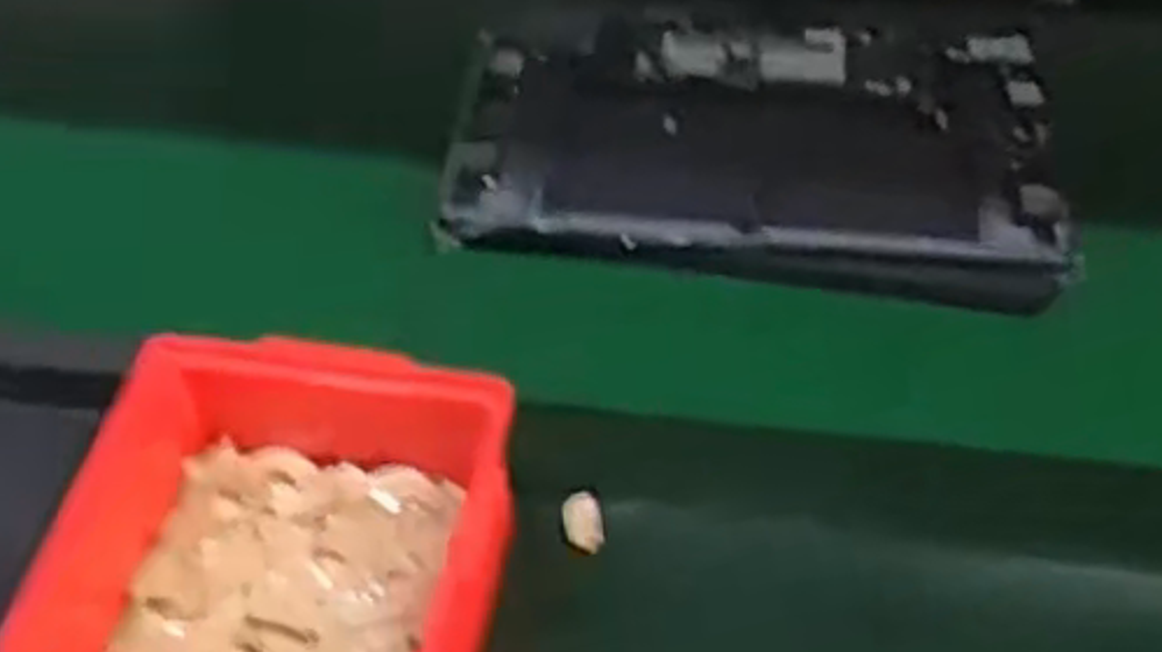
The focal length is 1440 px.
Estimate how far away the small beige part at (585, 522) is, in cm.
49.1
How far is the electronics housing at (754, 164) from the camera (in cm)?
63.1
